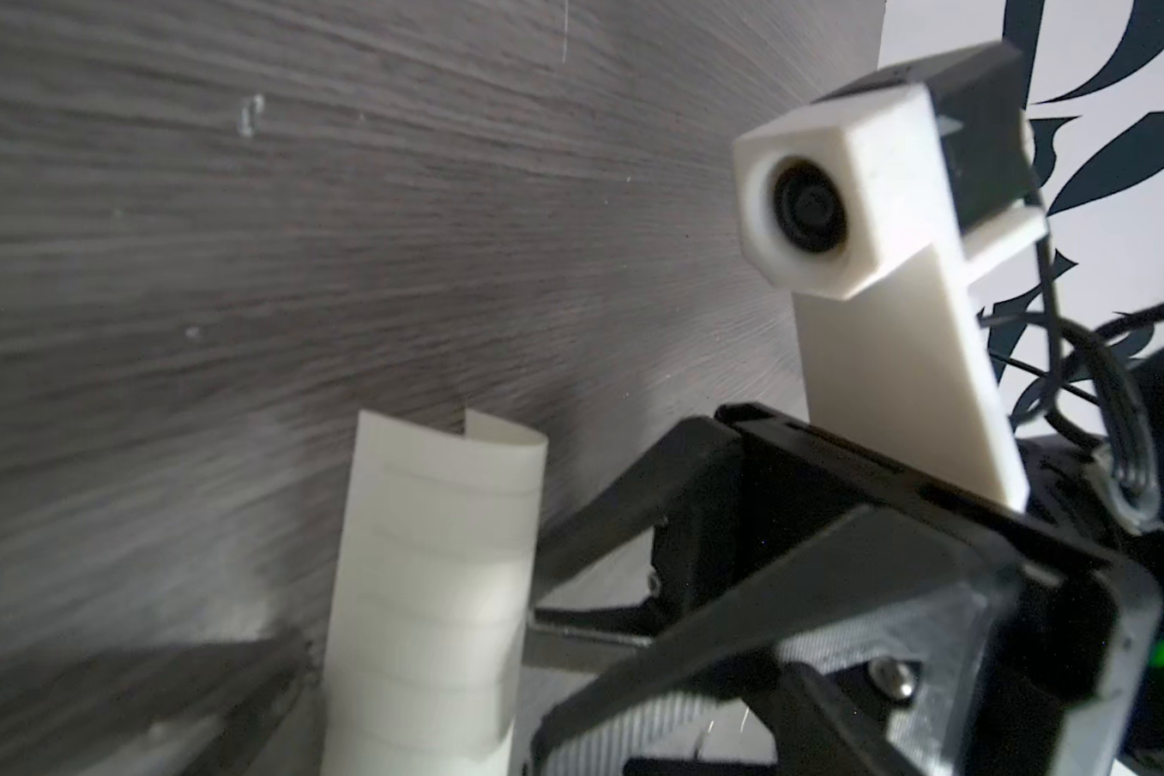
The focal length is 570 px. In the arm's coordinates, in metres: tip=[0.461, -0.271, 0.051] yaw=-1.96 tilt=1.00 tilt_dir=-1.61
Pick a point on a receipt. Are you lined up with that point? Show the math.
Receipt: pixel (425, 662)
Going straight down, the gripper lands at: (537, 696)
Offset right in the picture ≈ -0.010 m
Offset up in the picture ≈ 0.006 m
Picture right, in the arm's axes = (cos(yaw), sin(yaw)) = (cos(-1.96), sin(-1.96)) = (-0.379, -0.925)
Picture up, in the arm's axes = (-sin(yaw), cos(yaw)) = (0.925, -0.379)
Move = offset right · picture right + offset up · picture up = -0.010 · (-0.379, -0.925) + 0.006 · (0.925, -0.379) = (0.009, 0.007) m
New position = tip + move = (0.461, -0.271) + (0.009, 0.007) = (0.470, -0.264) m
Distance to move = √(0.009² + 0.007²) = 0.011 m
Lined up (within 0.02 m)? 0.011 < 0.02, so yes
